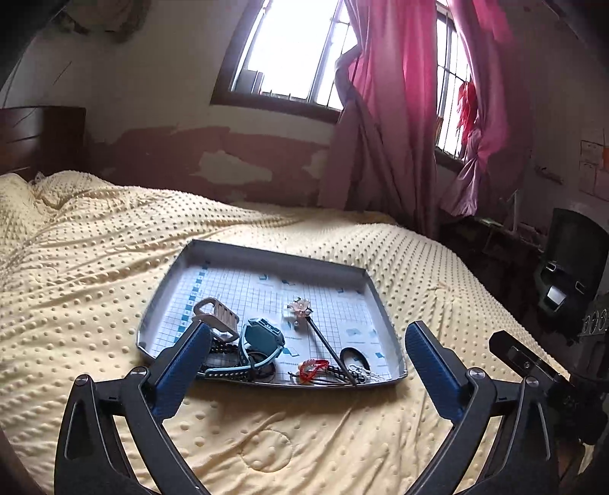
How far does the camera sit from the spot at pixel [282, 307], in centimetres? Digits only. 36.1
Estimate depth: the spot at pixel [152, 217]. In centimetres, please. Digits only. 44.7
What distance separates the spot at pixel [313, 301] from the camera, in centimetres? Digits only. 39.2
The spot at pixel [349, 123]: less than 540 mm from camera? no
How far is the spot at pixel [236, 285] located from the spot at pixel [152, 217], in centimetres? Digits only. 28.6
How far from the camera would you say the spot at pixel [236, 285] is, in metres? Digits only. 0.368
